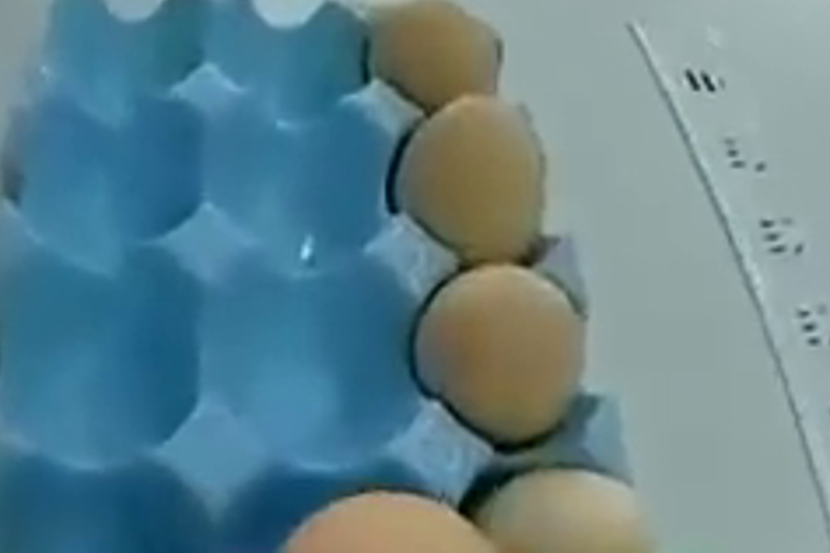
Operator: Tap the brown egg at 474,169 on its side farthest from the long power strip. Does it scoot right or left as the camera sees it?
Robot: right
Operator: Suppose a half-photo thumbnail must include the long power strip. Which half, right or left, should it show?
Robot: right
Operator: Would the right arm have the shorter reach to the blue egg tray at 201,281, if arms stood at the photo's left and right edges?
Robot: no
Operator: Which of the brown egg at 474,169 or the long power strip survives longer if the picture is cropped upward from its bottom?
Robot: the brown egg
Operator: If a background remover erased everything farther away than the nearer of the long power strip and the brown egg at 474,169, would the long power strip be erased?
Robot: yes
